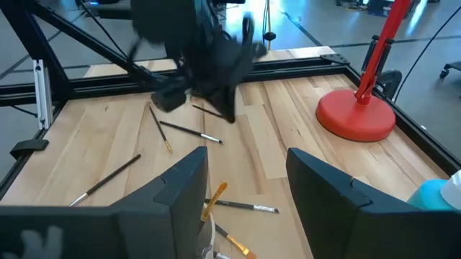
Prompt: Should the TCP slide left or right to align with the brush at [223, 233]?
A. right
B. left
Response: B

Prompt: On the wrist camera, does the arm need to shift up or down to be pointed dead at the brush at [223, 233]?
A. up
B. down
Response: B

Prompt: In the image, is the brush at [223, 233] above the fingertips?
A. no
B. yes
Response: A

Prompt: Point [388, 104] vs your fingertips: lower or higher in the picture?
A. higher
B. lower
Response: A

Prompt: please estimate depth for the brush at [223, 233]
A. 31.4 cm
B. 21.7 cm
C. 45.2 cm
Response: A

